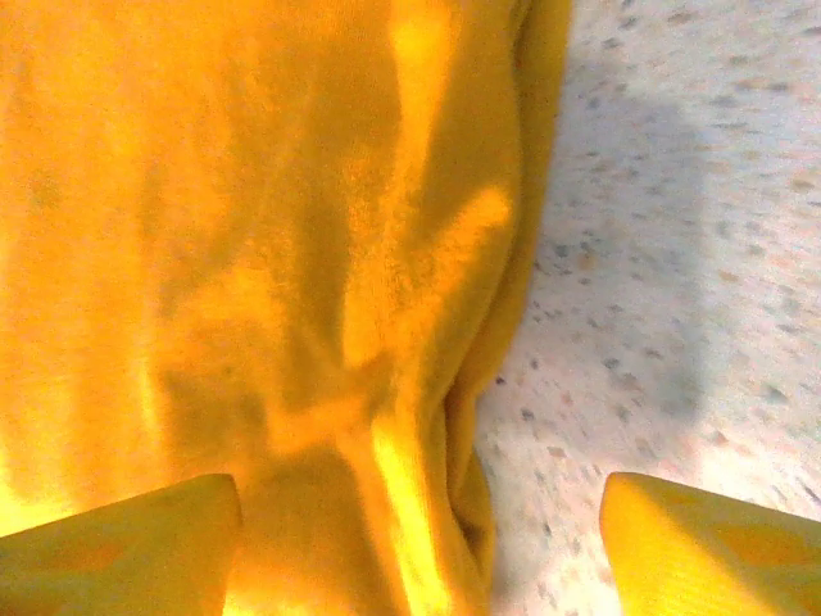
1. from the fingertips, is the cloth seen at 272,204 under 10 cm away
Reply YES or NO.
YES
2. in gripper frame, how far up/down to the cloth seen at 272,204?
up 4.3 cm
